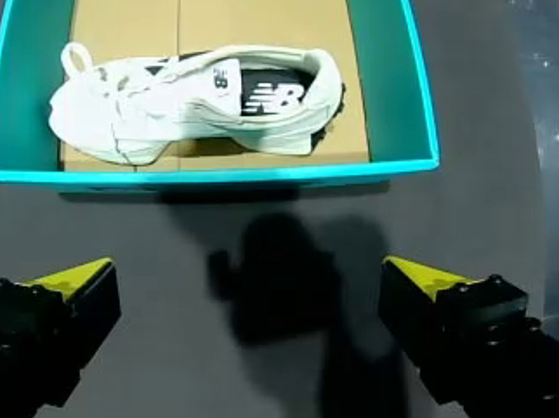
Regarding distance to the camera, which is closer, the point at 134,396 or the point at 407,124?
the point at 407,124

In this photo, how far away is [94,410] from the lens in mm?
369

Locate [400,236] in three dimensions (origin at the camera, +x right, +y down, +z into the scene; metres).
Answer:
(0.138, 0.036, 0.410)

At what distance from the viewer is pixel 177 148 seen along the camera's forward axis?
0.381m

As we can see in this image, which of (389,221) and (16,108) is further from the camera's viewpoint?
(389,221)

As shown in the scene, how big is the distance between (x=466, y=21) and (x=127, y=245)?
52.9 centimetres

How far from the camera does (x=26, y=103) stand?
284mm

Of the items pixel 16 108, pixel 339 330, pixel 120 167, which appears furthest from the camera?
pixel 339 330

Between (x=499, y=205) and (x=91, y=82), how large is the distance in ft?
1.632

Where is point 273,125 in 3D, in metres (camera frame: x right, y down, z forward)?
(-0.005, -0.070, 0.303)

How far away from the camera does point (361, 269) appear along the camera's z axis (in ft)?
1.326

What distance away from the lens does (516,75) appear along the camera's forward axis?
43.5cm

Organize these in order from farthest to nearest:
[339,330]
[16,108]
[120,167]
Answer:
[339,330], [120,167], [16,108]

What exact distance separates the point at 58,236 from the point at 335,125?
0.342 meters

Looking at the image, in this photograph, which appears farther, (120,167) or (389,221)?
(389,221)

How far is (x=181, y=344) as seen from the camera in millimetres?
382

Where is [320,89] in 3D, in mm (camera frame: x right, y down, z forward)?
(33, -94, 279)

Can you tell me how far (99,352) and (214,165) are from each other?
0.260 m

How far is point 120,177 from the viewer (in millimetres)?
244

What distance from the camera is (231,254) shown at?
389 millimetres

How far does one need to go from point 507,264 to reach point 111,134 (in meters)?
0.497

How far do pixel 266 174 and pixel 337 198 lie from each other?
0.536ft

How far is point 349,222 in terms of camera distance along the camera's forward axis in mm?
403
